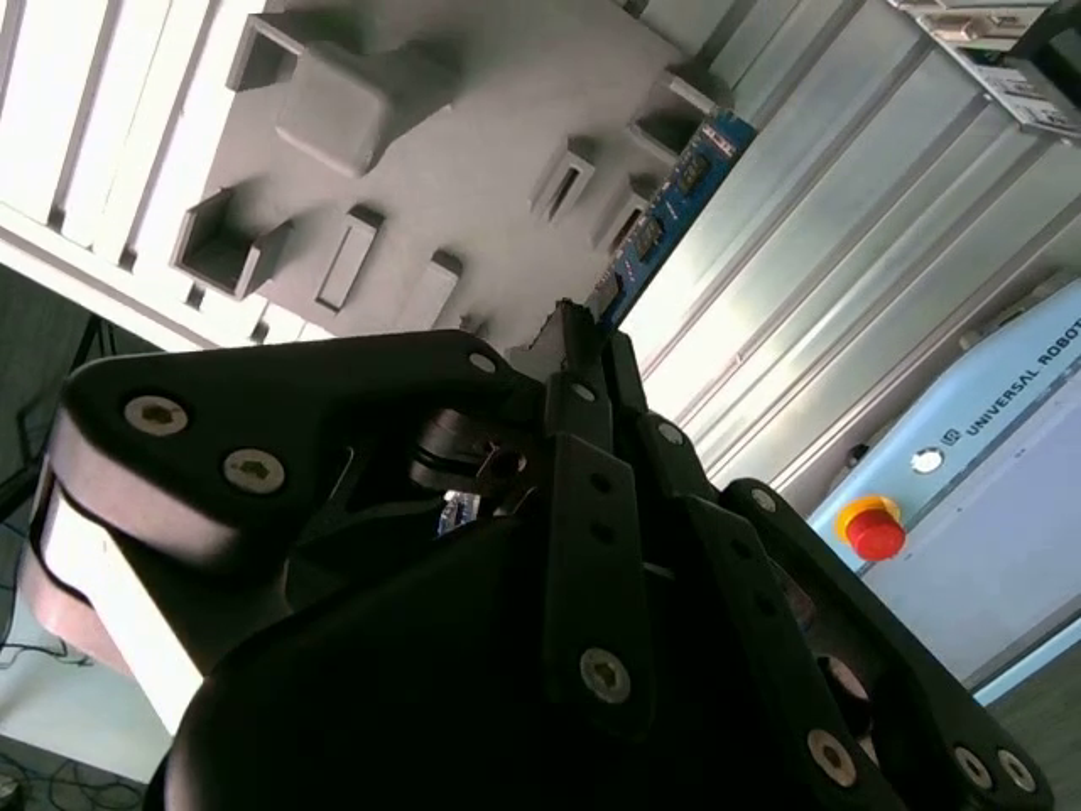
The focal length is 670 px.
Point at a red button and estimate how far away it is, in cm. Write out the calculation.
Position in the image: (875, 536)
Edges: (856, 517), (894, 555)
Size in pixels = sqrt((894 - 856)^2 + (555 - 517)^2) = 54 px
Real size ≈ 3.0 cm
Distance from the camera = focal length * real size / size in pixels = 670 * 3.0 / 54 = 37.2 cm
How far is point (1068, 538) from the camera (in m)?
0.412
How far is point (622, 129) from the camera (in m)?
0.316
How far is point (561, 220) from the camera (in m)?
0.339
